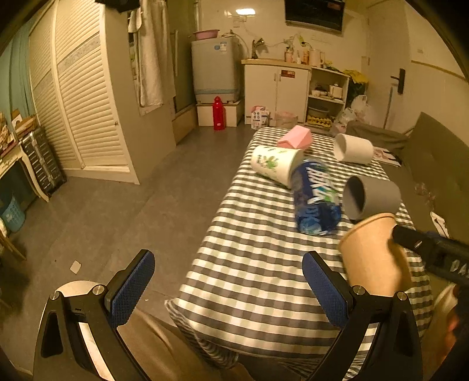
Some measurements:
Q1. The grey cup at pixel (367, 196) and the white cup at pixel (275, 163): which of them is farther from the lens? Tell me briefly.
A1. The farther one is the white cup.

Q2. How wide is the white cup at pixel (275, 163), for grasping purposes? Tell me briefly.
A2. Around 55 millimeters across.

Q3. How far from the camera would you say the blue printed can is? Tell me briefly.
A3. 201 millimeters.

